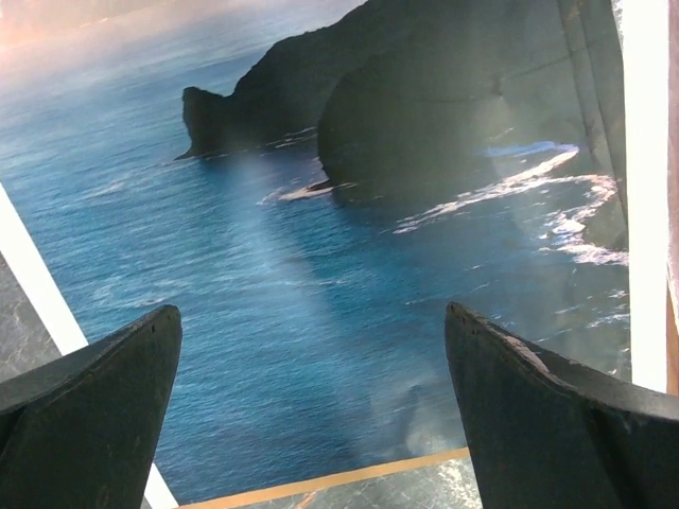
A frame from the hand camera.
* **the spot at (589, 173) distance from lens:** 205 millimetres.
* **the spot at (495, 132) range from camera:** 196 millimetres.
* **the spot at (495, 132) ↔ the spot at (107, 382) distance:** 173 millimetres.
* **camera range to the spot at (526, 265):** 220 millimetres.
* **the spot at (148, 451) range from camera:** 116 millimetres.
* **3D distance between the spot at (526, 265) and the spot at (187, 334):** 169 millimetres.
